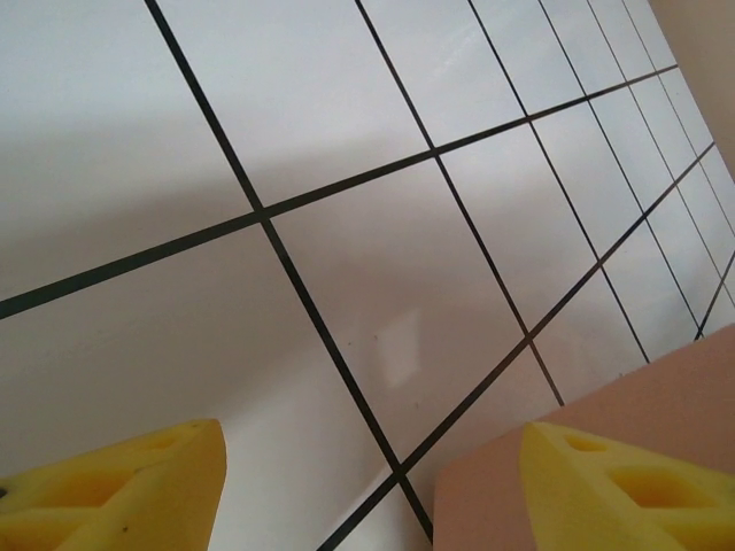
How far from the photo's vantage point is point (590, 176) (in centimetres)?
30.9

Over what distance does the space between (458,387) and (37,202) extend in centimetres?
15.4

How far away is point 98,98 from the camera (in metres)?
0.131

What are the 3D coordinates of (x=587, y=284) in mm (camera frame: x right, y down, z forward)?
(131, 4, 267)

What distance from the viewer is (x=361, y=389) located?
0.157 meters

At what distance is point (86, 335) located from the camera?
0.373ft

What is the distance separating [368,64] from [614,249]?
0.206 meters

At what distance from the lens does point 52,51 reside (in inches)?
4.98

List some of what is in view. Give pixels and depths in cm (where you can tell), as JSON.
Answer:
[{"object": "paper box", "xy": [678, 390]}, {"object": "tabletop", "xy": [402, 286], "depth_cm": 18.0}]

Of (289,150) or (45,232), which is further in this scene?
(289,150)

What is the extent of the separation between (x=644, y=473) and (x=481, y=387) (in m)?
0.122

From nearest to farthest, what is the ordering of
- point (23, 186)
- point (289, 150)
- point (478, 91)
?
point (23, 186), point (289, 150), point (478, 91)

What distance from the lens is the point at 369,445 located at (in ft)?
0.500

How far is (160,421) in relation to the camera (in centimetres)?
11.8

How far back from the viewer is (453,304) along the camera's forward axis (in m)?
0.195

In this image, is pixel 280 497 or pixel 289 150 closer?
pixel 280 497

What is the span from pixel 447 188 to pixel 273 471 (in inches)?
5.64

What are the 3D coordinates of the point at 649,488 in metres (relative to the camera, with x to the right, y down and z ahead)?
(0.045, 0.033, 0.072)
